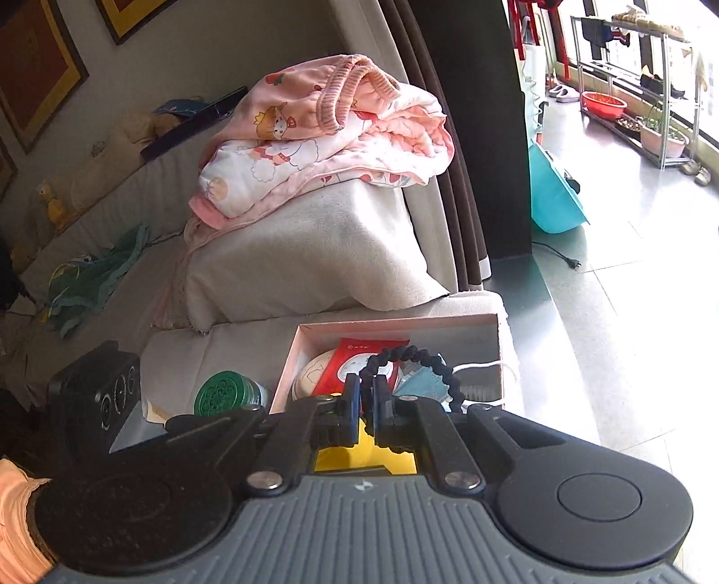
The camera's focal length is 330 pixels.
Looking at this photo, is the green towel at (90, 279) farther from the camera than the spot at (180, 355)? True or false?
true
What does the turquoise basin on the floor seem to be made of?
It seems to be made of plastic.
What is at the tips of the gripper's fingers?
A black loop with a bumpy, beaded look is at the fingertips and seems to be held there.
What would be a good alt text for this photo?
A black robot gripper reaches over an open box on a pale sofa, with folded pink bedding behind it and a bright tiled floor to the right.
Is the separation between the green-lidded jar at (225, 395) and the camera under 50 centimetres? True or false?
true
